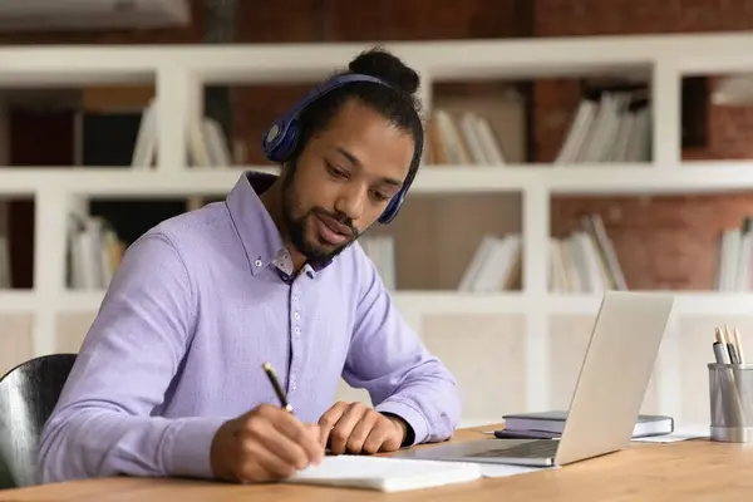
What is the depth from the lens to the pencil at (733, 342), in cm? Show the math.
Opposite edges: (727, 326), (734, 364)
Real span across the view: about 5.1 cm
Span in the image = sqrt((734 - 727)^2 + (364 - 326)^2) = 39 px
Focal length: about 1920 px
Distance = focal length * real span / span in the image = 1920 * 5.1 / 39 = 251.1 cm
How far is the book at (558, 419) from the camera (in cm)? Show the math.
Opposite edges: (503, 423), (674, 423)
Real span across the view: about 22.5 cm
Span in the image = 674 - 503 = 171 px
Distance = focal length * real span / span in the image = 1920 * 22.5 / 171 = 252.6 cm
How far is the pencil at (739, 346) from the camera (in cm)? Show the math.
Opposite edges: (735, 327), (742, 364)
Real span across the view: about 4.9 cm
Span in the image = sqrt((742 - 735)^2 + (364 - 327)^2) = 38 px
Distance = focal length * real span / span in the image = 1920 * 4.9 / 38 = 247.6 cm
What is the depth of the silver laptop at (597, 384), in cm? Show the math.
Opposite edges: (450, 461), (664, 294)
Real span across the view: about 31.8 cm
Span in the image = sqrt((664 - 450)^2 + (461 - 294)^2) = 271 px
Distance = focal length * real span / span in the image = 1920 * 31.8 / 271 = 225.3 cm
